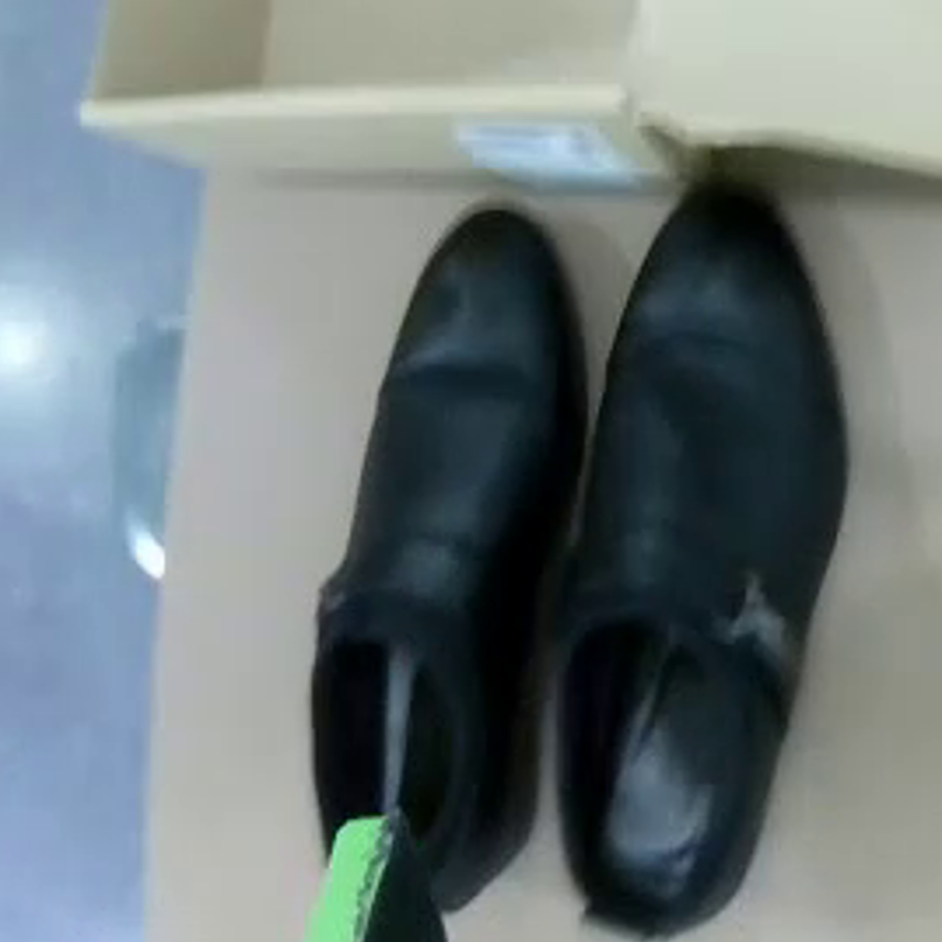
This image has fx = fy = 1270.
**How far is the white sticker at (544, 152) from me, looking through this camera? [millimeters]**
Around 439 millimeters

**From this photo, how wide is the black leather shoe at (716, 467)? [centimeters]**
Around 8.6 centimeters

